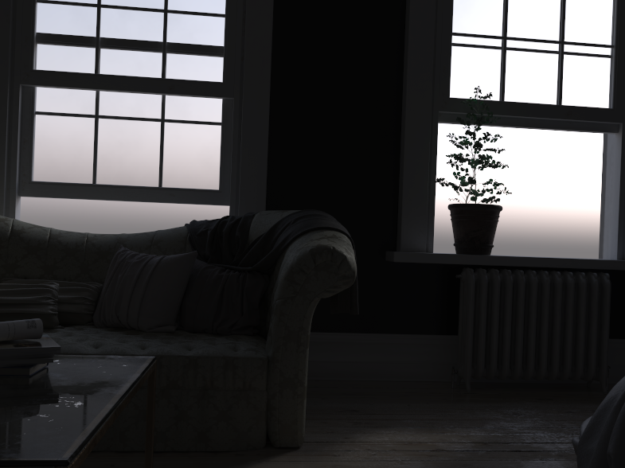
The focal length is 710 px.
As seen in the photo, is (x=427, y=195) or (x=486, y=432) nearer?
(x=486, y=432)

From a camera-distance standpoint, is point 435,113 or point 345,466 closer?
point 345,466

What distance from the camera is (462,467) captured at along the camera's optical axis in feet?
9.92

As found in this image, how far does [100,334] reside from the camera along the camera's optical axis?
3568 mm

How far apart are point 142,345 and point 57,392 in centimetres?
163

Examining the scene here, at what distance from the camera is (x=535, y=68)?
4.98m

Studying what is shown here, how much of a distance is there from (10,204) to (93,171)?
55 centimetres

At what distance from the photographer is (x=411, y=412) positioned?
4001 mm

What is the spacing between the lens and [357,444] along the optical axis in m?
3.33

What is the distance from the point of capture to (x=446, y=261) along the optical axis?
4.70 metres

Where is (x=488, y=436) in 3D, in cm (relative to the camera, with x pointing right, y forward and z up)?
(89, 353, -103)

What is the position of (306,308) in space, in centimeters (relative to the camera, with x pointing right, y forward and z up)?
(-2, 323, -34)

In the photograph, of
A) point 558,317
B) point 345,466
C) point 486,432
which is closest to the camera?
point 345,466

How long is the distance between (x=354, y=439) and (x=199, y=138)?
2.39m

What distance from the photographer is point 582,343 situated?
4680 mm

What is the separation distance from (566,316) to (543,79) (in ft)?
5.53

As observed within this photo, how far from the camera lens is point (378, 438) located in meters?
3.45

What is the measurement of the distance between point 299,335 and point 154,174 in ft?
6.77

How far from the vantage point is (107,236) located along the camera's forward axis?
4.28m

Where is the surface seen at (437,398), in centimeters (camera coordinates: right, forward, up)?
(79, 441, -104)

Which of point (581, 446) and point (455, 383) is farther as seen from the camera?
point (455, 383)

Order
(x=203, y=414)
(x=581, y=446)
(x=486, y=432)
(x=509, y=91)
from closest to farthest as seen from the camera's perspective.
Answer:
(x=581, y=446) < (x=203, y=414) < (x=486, y=432) < (x=509, y=91)

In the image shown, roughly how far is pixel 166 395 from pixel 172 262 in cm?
86
